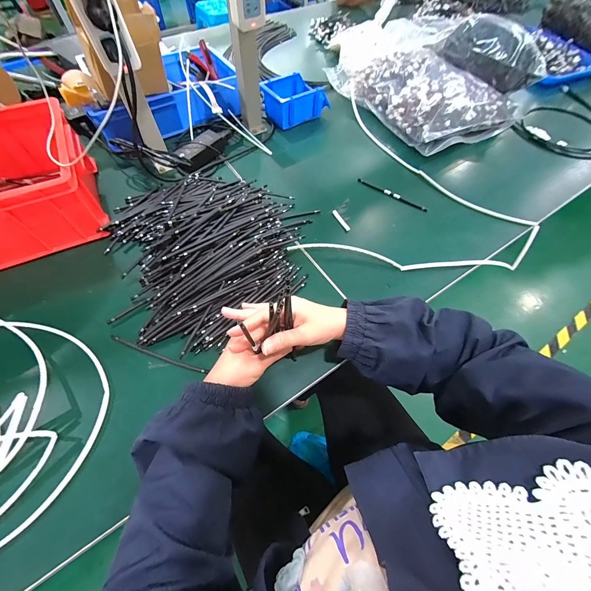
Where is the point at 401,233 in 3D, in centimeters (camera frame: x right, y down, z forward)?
(20.8, -12.2, 54.7)

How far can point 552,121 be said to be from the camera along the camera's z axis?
834mm

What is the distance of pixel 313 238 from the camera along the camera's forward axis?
53.3 centimetres

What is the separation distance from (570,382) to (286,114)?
0.715 metres

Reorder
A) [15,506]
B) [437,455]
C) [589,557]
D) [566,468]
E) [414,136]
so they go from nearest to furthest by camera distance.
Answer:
[589,557]
[566,468]
[437,455]
[15,506]
[414,136]

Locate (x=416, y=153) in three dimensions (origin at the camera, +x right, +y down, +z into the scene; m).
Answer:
(0.286, -0.337, 0.658)

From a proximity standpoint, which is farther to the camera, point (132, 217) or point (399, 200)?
point (399, 200)

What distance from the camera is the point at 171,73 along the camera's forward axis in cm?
71.8

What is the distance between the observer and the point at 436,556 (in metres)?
0.179

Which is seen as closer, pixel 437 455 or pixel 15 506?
pixel 437 455

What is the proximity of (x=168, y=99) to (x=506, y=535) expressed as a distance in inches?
33.12

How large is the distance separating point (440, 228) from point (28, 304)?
748mm

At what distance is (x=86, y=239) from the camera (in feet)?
1.644

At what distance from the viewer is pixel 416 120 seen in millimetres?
649

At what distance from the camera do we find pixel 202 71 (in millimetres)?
627

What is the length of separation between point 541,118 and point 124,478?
133.4 cm

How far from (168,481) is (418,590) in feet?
0.772

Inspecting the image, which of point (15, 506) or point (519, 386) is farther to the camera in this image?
point (15, 506)

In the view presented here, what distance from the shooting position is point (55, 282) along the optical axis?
47.5 cm

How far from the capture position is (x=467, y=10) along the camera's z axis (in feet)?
3.089

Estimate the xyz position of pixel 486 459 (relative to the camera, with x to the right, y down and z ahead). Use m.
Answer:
(0.155, 0.133, 0.226)

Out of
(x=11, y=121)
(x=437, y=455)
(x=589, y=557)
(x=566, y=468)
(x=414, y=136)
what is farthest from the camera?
(x=414, y=136)

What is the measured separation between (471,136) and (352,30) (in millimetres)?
554
